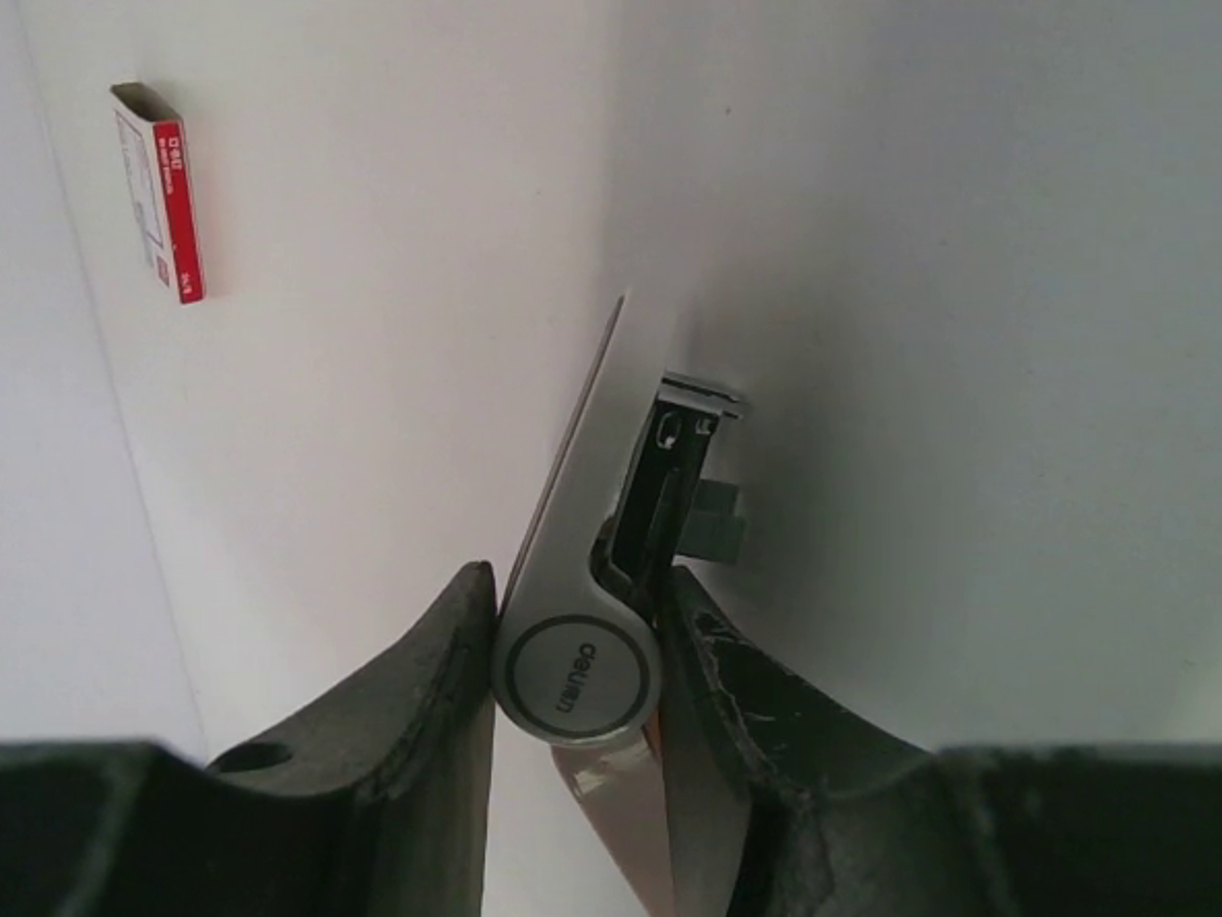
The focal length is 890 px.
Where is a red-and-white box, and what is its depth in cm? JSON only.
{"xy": [149, 127], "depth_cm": 29.6}
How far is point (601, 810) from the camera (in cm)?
14.2
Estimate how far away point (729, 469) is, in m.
0.14
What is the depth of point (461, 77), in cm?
16.2
